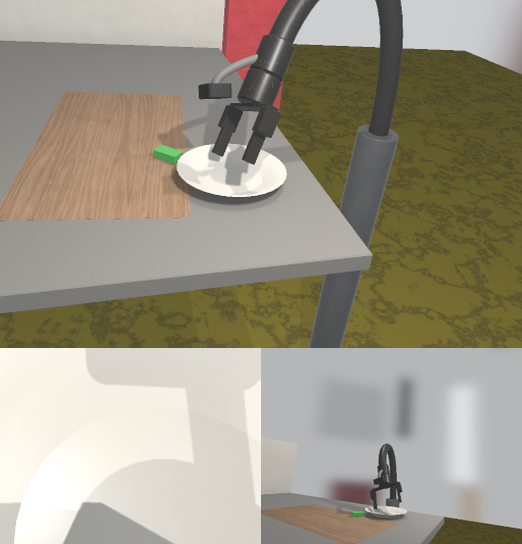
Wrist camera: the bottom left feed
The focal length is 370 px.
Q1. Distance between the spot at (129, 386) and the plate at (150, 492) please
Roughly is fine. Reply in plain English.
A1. Measured point to point, the spot at (129, 386) and the plate at (150, 492) are 0.04 m apart.

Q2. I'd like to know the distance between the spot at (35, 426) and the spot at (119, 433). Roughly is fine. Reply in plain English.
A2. The Euclidean distance from the spot at (35, 426) to the spot at (119, 433) measures 0.03 m.

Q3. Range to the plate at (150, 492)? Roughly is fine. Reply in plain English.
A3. The range from the camera to the plate at (150, 492) is 0.13 m.

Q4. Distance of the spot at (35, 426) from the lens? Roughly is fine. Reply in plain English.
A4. The estimated depth of the spot at (35, 426) from the camera is 0.14 m.

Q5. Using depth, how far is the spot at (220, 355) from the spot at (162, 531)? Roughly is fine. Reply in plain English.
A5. The distance from the spot at (220, 355) to the spot at (162, 531) is 0.06 m.

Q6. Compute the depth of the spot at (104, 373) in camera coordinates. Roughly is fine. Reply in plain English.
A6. The camera is separated from the spot at (104, 373) by 0.13 m.

